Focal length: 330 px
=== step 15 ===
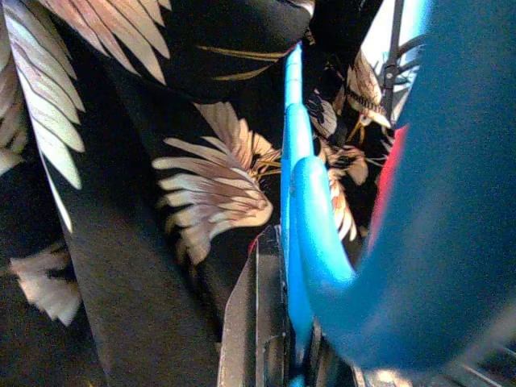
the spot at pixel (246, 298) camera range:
7.2 centimetres
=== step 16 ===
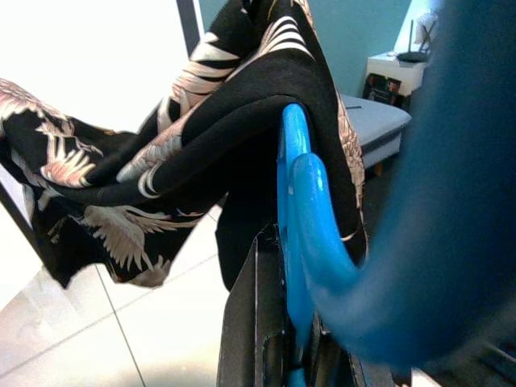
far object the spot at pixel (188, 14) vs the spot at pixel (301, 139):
the spot at pixel (188, 14)
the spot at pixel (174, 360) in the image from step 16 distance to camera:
92.3 centimetres
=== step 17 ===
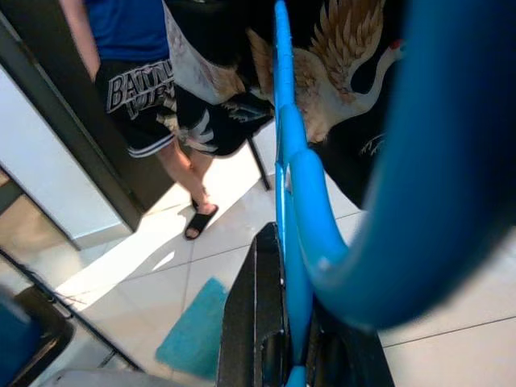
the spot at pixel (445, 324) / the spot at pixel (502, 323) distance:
12.9 centimetres
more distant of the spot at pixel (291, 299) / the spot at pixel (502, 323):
the spot at pixel (502, 323)
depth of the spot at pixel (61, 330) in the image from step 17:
82.6 centimetres
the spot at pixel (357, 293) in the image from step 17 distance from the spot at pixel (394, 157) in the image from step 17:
2.5 centimetres
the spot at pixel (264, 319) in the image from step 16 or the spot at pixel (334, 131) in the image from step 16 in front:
the spot at pixel (264, 319) in the image from step 16
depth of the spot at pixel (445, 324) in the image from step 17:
84.0 centimetres
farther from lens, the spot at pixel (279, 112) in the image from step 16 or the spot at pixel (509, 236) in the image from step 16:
the spot at pixel (279, 112) in the image from step 16
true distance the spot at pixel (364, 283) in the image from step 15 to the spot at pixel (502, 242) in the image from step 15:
2.3 centimetres
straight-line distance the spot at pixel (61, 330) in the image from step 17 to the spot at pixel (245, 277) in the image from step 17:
97.6 centimetres
